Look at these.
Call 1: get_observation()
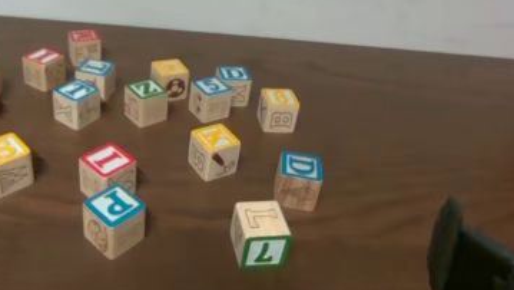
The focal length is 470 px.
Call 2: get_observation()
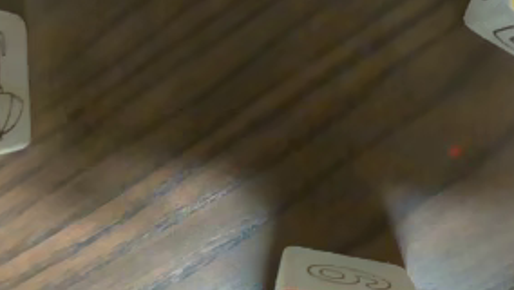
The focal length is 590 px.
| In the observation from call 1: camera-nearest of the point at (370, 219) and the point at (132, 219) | The point at (132, 219). |
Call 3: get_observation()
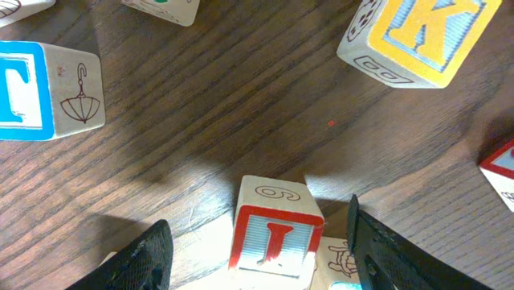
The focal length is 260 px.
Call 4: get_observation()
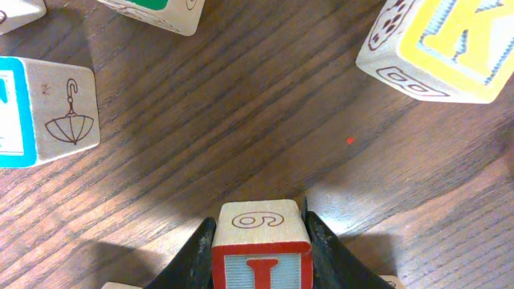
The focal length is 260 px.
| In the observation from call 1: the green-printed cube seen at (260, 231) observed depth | 12 in. |
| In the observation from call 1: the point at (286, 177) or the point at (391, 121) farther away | The point at (391, 121). |
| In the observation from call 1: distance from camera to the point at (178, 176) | 15 in. |
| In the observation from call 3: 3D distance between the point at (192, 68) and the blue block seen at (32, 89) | 2 in. |
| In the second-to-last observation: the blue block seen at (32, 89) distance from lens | 3 in. |
